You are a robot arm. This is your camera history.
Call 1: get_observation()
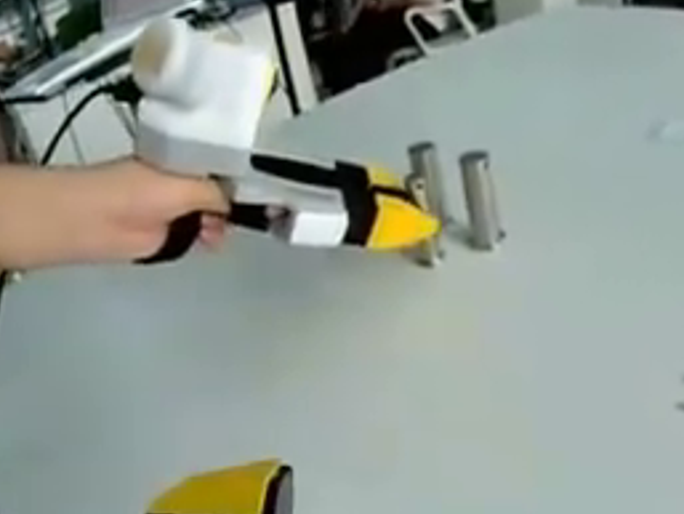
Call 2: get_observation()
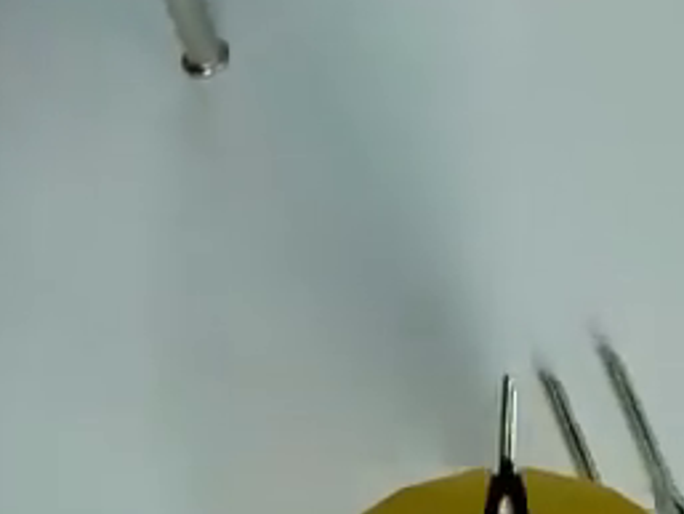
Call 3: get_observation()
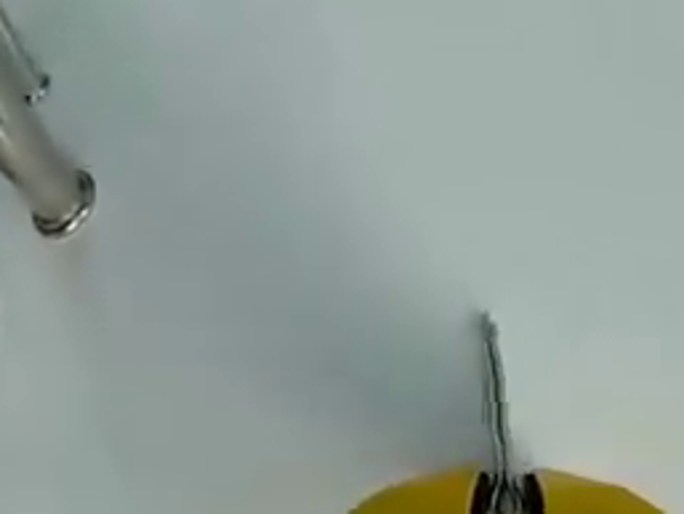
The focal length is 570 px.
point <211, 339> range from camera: 0.150 metres
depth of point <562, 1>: 0.201 metres
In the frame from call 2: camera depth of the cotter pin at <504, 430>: 0.131 metres
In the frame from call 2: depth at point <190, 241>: 0.167 metres
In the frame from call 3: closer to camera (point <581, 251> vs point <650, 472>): Point <650, 472>
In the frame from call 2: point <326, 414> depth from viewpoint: 0.142 metres
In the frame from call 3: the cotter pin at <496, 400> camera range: 0.130 metres
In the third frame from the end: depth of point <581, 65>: 0.654 metres
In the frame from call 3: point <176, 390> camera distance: 0.144 metres
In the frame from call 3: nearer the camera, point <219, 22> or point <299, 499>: Point <299, 499>
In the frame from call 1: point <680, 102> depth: 0.489 metres
